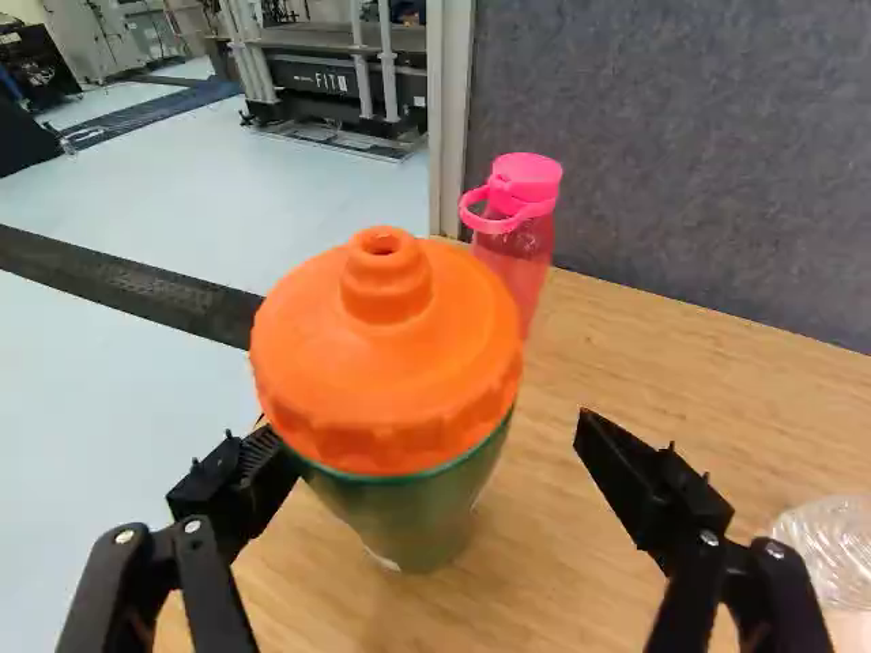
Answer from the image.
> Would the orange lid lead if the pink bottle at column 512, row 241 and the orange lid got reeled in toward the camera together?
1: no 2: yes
2: yes
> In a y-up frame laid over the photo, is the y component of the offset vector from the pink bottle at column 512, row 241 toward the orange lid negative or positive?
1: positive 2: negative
2: negative
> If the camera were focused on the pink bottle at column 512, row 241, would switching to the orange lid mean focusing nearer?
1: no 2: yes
2: yes
